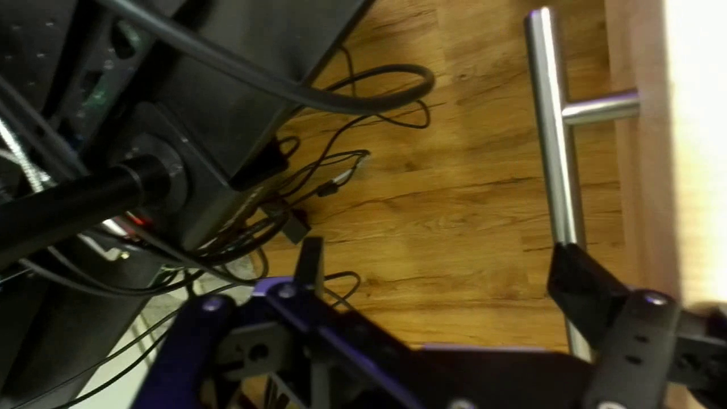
> How far is the surface at (500, 294) located from the surface at (375, 138)? (in meters) Reply in plain English.
The surface at (500, 294) and the surface at (375, 138) are 0.524 meters apart.
> How far is the surface at (426, 254) located from the surface at (313, 382)? (in meters) Reply in plain English.
The surface at (426, 254) and the surface at (313, 382) are 1.056 meters apart.
> How far is the surface at (473, 346) located from the surface at (426, 329)? (in meters) Reply in plain English.
The surface at (473, 346) and the surface at (426, 329) are 0.138 meters apart.
> Find the distance between the surface at (473, 346) and the camera. (in meters) Reply in plain English.
The surface at (473, 346) appears at a camera distance of 1.177 meters.
> Which is further off, the surface at (426, 329) or the surface at (313, 382)? Reply in plain English.
Of the surface at (426, 329) and the surface at (313, 382), the camera is farther from the surface at (426, 329).
> What depth would a depth sensor at the camera report for the surface at (426, 254)? (in meters) Reply in plain English.
Along the camera's viewing axis, the surface at (426, 254) is 1.135 meters out.
> Which lies at a shorter distance from the camera: the surface at (500, 294) or the surface at (281, 242)? Reply in plain English.
The nearer to the camera, of the surface at (500, 294) and the surface at (281, 242), is the surface at (500, 294).
